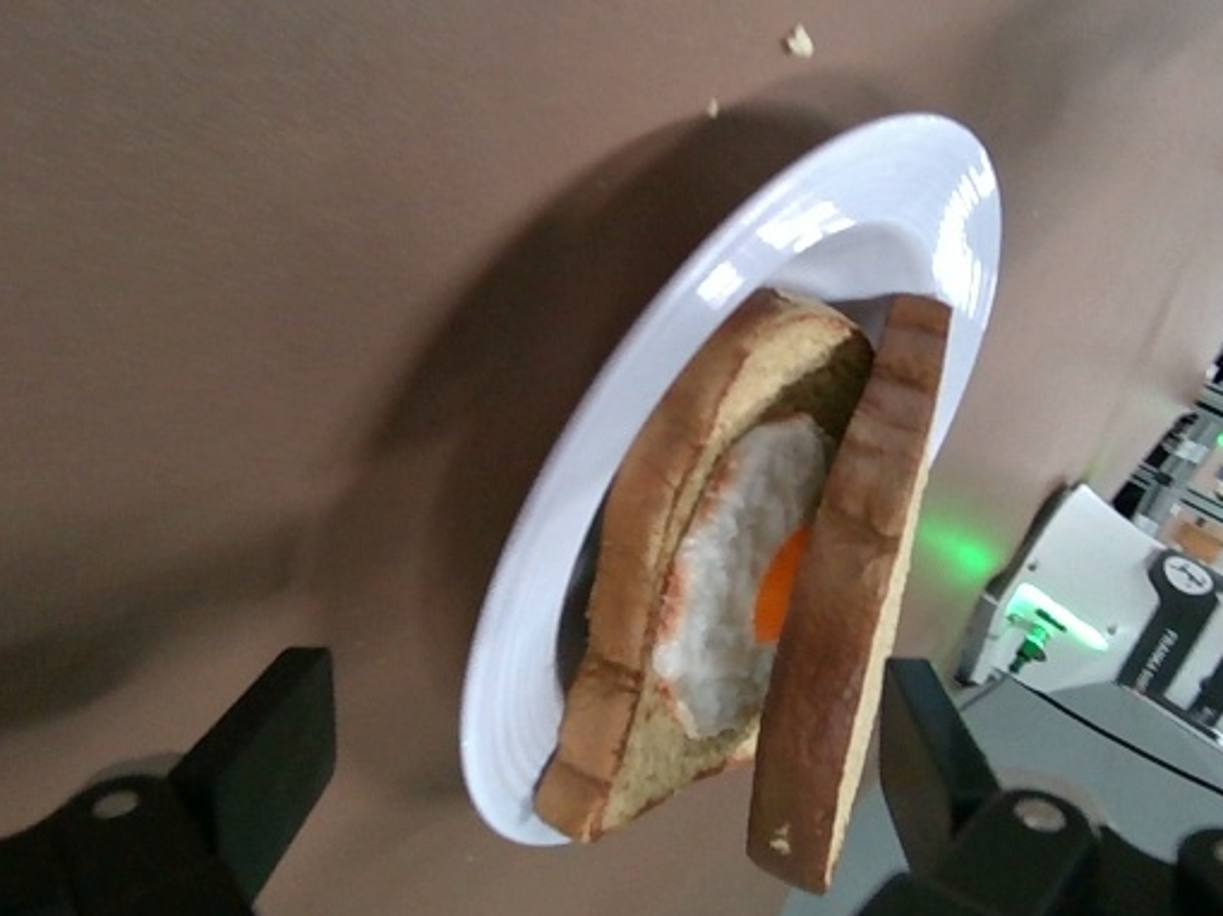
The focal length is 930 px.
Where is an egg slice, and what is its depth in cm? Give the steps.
Position in the image: (763, 490)
Edge pixels: (688, 733), (776, 421)
Size in pixels = √((776 - 688)² + (733 - 421)²) = 324 px
Actual size ≈ 8.4 cm
Depth = focal length × actual size / size in pixels = 930 × 8.4 / 324 = 24.1 cm
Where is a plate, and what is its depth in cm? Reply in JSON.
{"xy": [886, 212], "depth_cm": 23.5}
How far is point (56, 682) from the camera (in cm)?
15.0
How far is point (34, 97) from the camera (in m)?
0.112
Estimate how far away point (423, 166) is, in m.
0.159
